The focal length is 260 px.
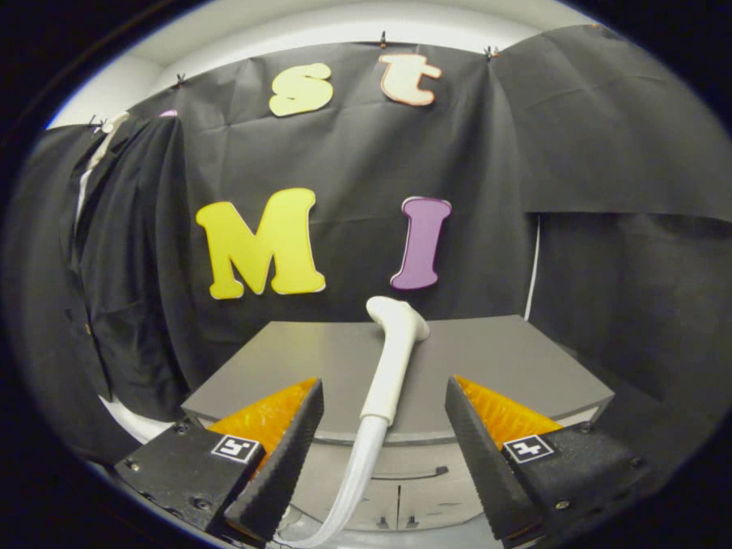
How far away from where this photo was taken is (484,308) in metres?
0.71

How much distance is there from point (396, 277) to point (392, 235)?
5.32 inches

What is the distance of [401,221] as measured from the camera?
673 mm

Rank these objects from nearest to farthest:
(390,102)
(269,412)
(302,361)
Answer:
(269,412) → (302,361) → (390,102)

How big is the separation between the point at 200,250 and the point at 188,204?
0.17 meters

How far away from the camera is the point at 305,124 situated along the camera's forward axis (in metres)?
0.60

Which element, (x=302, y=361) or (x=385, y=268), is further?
(x=385, y=268)

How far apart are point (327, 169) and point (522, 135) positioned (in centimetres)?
54.7

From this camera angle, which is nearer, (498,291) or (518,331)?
(518,331)

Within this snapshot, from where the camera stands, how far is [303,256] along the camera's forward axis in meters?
0.67

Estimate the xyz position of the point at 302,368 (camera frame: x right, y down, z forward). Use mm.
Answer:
(-91, 148, 334)

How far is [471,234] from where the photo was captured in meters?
0.69

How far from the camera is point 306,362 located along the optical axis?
1.152 ft

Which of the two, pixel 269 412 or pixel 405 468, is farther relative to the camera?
pixel 405 468

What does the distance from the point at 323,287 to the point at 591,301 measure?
686 millimetres

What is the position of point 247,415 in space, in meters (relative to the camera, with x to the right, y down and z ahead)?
(-0.057, 0.073, 0.094)

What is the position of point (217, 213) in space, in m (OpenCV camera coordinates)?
(-0.416, -0.196, 0.621)

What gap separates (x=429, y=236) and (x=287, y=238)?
0.38m

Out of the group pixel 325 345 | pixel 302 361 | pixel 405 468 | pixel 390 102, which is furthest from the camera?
pixel 390 102

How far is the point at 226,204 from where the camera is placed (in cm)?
62.0

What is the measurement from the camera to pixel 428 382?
10.96 inches

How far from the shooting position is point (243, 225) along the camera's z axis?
63.5 cm

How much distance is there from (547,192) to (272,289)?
0.77m
